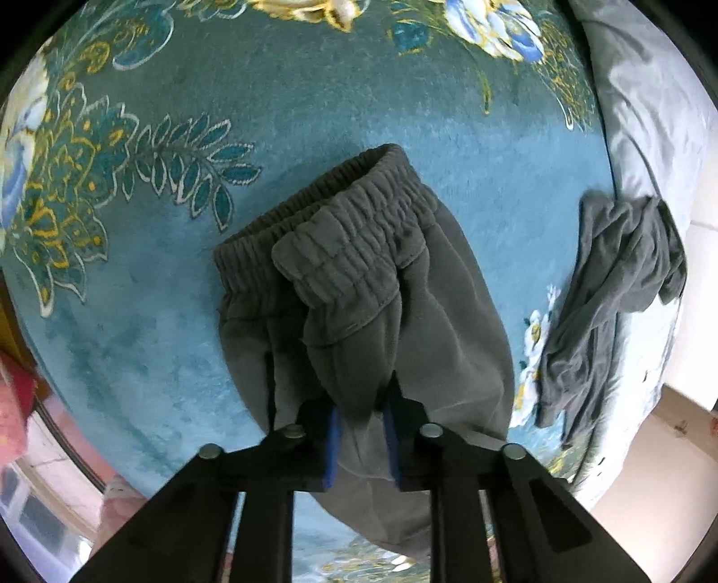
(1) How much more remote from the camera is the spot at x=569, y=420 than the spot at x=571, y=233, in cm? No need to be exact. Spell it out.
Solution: Eleven centimetres
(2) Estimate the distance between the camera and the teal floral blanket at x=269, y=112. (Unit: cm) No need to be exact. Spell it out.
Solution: Fourteen centimetres
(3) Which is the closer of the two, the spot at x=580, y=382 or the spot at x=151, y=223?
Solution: The spot at x=151, y=223
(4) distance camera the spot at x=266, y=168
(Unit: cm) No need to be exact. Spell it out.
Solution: Fifteen centimetres
